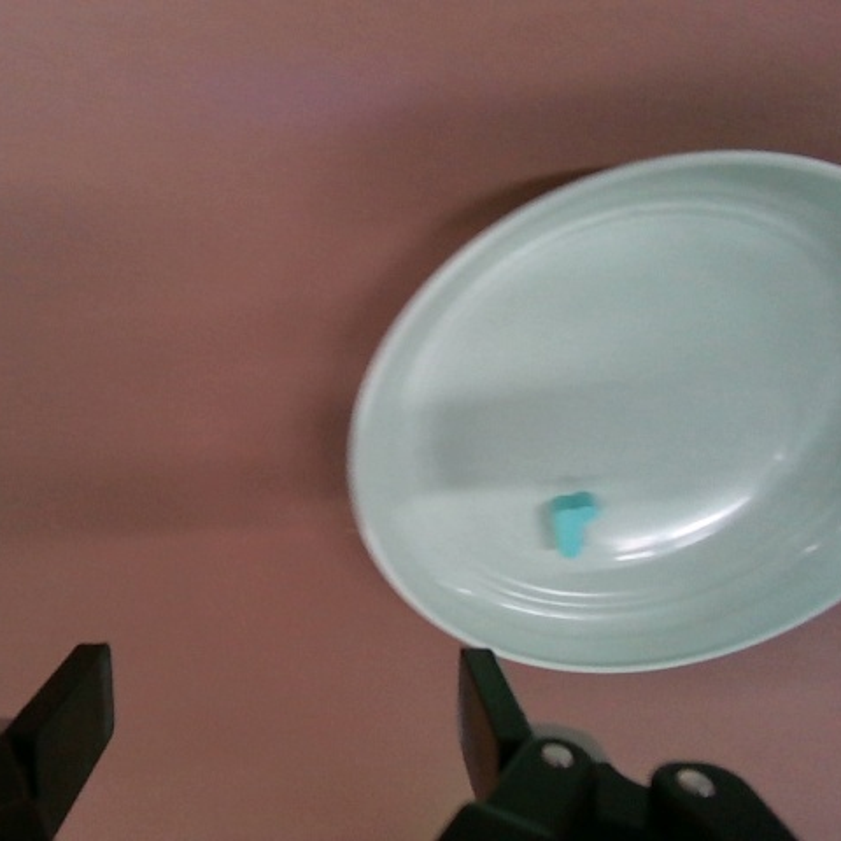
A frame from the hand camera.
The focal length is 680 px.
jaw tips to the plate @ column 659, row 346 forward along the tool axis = 2.7 inches
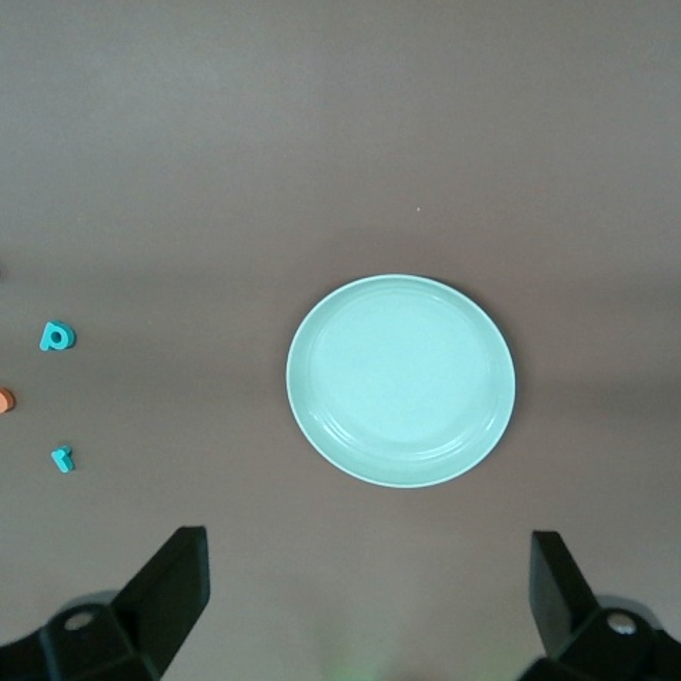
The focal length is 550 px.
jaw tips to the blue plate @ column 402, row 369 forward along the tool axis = 12.9 inches
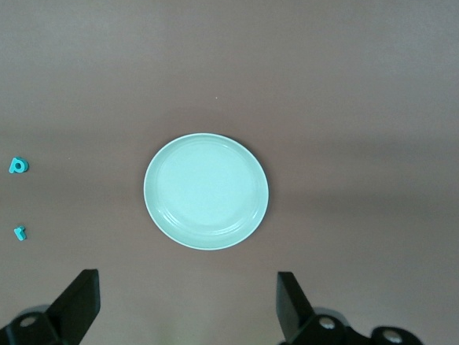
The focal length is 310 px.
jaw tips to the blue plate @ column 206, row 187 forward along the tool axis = 13.2 inches
